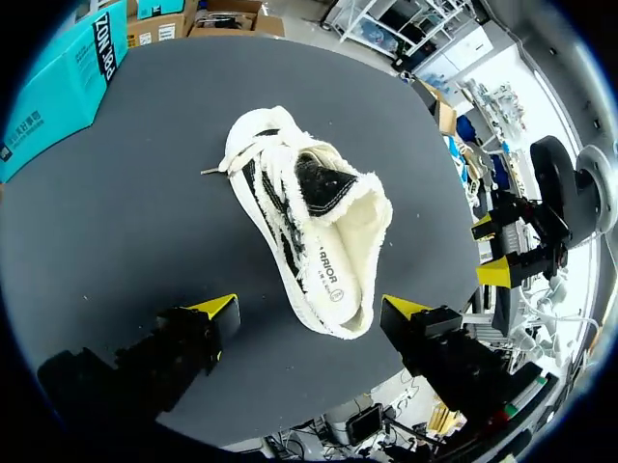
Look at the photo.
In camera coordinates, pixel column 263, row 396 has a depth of 7 inches.
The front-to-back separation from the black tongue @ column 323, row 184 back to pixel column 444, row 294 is 8 inches.
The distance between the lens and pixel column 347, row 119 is 12 inches.
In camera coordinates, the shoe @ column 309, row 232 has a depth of 5 inches.
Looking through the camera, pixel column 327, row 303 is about 7 inches away.
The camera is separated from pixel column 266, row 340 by 7 inches.
